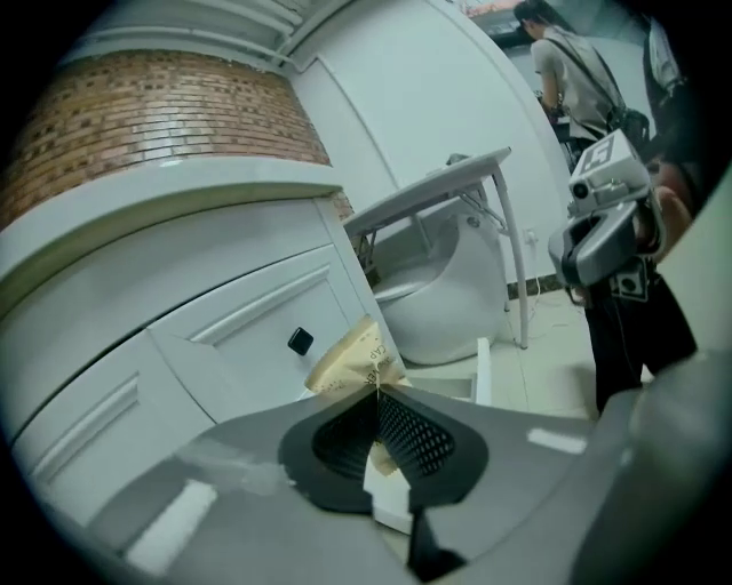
(1) Taking depth into account, what's the distance between the surface at (507, 375) and the surface at (480, 317)?
Solution: Around 265 mm
(2) Would you say the surface at (453, 312) lies more than 430 mm from where the camera is? (Y/N)
Solution: Y
(3) What's the depth to the surface at (284, 296)?
Solution: Around 217 mm
(4) Guess how far the surface at (507, 375) is from the lens.
Solution: Around 542 mm
(5) how far away is the surface at (343, 291) from the camera in this shot
Solution: Around 310 mm
